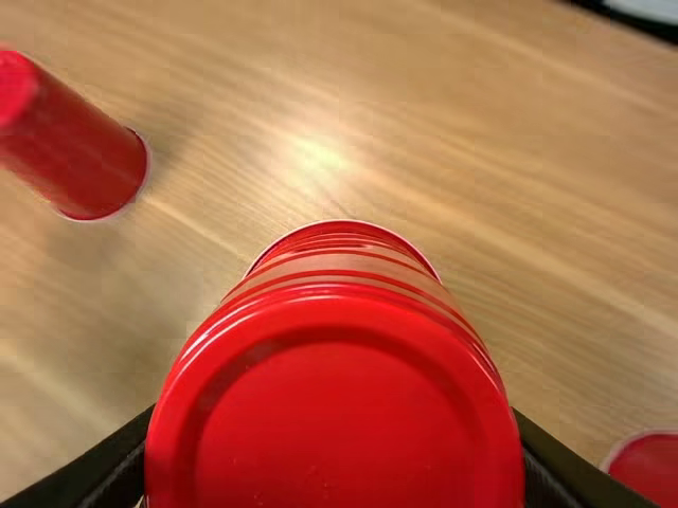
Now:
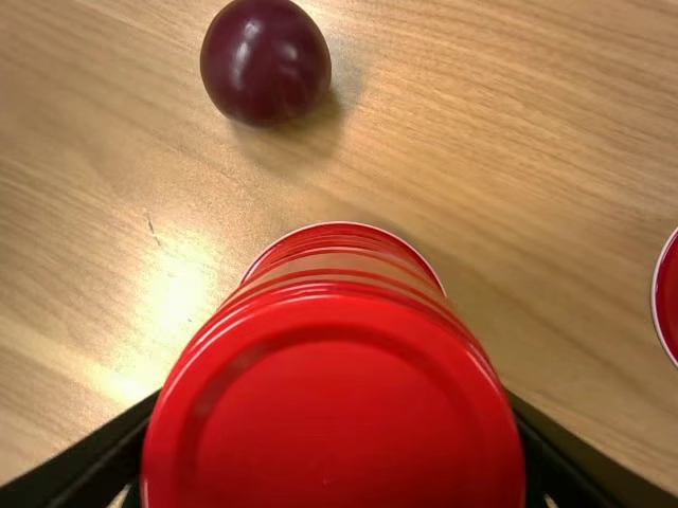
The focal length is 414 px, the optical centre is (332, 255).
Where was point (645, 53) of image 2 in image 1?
[595, 333]
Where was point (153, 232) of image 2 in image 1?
hidden
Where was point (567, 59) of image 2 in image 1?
[547, 331]
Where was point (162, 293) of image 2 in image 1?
hidden
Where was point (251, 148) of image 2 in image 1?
hidden
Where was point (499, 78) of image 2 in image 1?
[504, 339]
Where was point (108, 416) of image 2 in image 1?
on the gripper
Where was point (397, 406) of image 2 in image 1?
moved
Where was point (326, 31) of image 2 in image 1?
hidden
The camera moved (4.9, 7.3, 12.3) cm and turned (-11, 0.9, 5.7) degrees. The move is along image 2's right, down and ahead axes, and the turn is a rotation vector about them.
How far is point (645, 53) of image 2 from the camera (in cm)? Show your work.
In image 1: (595, 333)
Lens distortion: small
Without the rotation = (595, 333) rotated by (11, -0.9, -5.7) degrees = (585, 227)
Disparity in y = 227 - 53 = 174 px
Pixels from centre = 227 - 255 = -28 px
Depth = (focal length * move down - pixels from centre * move ahead) / disparity = (414 * 7.3 - (-28) * 12.3) / 174 = (3022.2 - (-344.4)) / 174 = 3366.6 / 174 = 19.3 cm
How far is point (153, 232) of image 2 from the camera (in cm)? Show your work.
In image 1: hidden, so can't triangulate
Depth ≈ 19.6 cm
